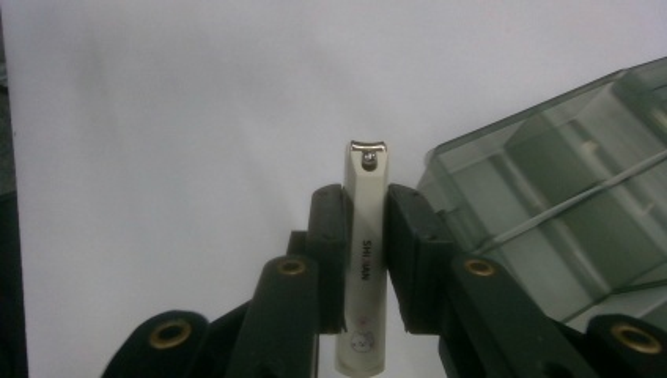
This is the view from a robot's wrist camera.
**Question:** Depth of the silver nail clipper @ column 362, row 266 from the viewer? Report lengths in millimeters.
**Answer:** 88 millimeters

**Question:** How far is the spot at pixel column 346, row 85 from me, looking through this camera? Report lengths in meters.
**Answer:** 0.227 meters

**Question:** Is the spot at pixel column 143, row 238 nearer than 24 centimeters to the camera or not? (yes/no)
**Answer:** yes

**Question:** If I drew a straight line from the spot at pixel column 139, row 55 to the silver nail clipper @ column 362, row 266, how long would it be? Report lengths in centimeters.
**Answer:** 22.7 centimeters

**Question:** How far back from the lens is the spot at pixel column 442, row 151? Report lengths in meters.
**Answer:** 0.160 meters

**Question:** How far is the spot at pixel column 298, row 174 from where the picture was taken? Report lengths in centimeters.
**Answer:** 19.8 centimeters

